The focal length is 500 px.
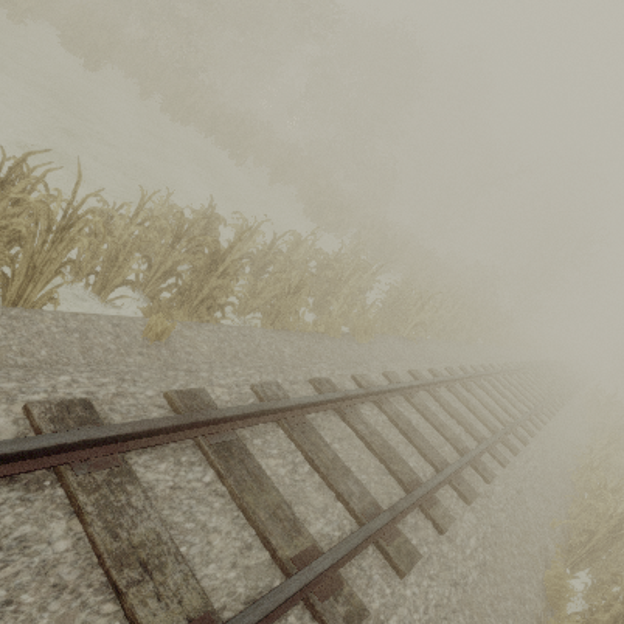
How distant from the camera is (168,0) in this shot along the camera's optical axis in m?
23.6

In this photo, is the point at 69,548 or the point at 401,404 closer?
the point at 69,548

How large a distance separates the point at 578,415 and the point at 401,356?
13.7 m

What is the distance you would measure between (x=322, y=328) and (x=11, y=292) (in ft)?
15.8

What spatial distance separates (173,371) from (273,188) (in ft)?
61.7

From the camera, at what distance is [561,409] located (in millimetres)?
18040

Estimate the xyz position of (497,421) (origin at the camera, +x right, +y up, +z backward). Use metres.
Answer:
(4.30, -2.46, -11.16)

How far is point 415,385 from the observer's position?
29.0 feet

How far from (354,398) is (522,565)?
3156mm

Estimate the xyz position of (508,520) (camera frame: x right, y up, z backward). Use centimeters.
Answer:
(303, -313, -751)

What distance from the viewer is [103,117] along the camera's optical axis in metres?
15.4

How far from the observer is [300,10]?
75.5 ft

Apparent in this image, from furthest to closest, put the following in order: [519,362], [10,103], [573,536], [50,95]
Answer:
[519,362] > [50,95] > [10,103] > [573,536]

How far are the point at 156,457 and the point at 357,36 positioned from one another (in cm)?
3416

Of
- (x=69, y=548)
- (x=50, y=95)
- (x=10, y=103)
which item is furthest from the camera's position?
(x=50, y=95)

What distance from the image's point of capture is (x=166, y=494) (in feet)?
12.9

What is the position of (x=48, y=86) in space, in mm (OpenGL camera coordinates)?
(-7318, 6466, -14509)

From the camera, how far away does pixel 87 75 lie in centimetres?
1833

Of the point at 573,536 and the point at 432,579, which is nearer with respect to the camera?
the point at 432,579

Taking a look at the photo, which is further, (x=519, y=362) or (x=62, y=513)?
(x=519, y=362)

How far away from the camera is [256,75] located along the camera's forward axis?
99.2ft
